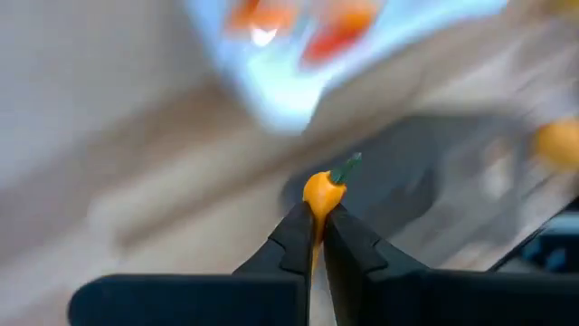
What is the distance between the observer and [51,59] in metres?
0.157

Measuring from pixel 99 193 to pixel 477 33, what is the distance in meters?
0.359

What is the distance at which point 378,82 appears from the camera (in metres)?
0.255

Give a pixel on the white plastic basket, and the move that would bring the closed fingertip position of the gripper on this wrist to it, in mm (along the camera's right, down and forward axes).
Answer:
[363, 54], offset (47, -108, 124)

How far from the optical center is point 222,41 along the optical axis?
0.603 feet

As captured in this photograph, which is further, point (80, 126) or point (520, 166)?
point (520, 166)

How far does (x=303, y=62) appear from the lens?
21.3cm

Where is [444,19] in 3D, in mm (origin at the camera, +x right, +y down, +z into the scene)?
(140, -134, 265)

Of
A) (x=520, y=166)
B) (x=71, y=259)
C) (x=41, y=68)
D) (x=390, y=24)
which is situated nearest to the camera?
(x=41, y=68)

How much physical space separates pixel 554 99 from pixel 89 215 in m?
0.538

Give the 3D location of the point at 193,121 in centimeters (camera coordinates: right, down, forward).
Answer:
(-6.7, -3.0, 19.8)

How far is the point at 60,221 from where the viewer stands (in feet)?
0.595

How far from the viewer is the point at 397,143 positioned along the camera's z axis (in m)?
0.285

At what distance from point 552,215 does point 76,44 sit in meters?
0.673

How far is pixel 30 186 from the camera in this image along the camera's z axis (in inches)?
6.67

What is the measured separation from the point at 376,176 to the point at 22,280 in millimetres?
279

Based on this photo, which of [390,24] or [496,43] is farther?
[496,43]

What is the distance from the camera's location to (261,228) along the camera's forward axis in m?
0.247
